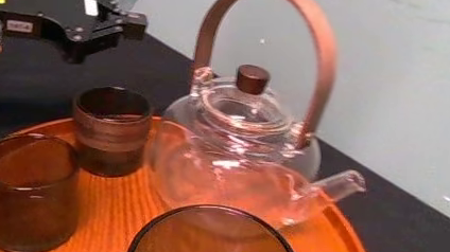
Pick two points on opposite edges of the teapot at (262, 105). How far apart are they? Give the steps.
Real span: about 14.3 cm
Edges: (156, 128), (330, 91)
Apparent span = sqrt((330 - 156)^2 + (128 - 91)^2) = 178 px
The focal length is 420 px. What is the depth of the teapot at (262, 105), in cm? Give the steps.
Depth = focal length * real span / apparent span = 420 * 14.3 / 178 = 33.7 cm
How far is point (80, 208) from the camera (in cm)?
34.2
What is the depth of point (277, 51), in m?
0.57
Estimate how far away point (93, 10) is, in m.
0.36
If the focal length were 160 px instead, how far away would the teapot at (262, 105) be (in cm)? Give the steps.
Depth = focal length * real span / apparent span = 160 * 14.3 / 178 = 12.9 cm
